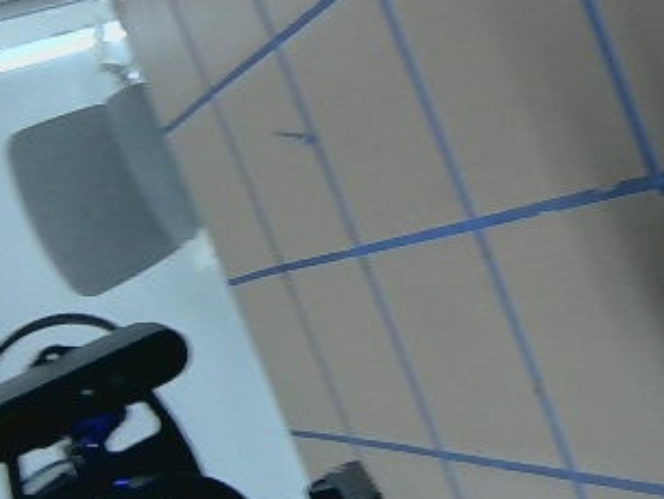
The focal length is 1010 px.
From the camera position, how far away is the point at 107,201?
2.309 metres

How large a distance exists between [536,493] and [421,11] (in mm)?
463

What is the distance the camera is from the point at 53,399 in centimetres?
40.9

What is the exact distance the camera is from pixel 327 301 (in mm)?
1226

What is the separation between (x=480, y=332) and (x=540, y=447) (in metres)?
0.118

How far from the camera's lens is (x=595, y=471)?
2.814 ft

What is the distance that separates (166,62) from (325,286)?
1.348 feet

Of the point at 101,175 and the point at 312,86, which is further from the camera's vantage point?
the point at 101,175

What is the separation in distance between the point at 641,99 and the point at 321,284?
2.093 feet

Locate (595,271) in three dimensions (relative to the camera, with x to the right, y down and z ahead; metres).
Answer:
(0.199, 0.017, 0.753)

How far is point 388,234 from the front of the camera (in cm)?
102.6

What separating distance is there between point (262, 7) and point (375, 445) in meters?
0.546

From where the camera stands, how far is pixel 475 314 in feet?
3.060

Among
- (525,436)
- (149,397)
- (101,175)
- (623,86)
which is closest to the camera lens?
(149,397)

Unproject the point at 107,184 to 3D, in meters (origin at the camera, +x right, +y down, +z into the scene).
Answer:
(-0.495, -0.147, 2.318)

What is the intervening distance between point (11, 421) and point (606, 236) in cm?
46.2

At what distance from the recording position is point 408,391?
1.123 m

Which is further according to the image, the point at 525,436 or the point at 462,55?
the point at 525,436

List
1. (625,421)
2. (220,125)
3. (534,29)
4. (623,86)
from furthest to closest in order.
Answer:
(220,125) → (625,421) → (534,29) → (623,86)

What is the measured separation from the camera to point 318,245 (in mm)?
1188

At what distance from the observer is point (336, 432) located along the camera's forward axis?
4.498 ft

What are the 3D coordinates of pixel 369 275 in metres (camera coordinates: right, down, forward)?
(0.040, 0.028, 1.101)
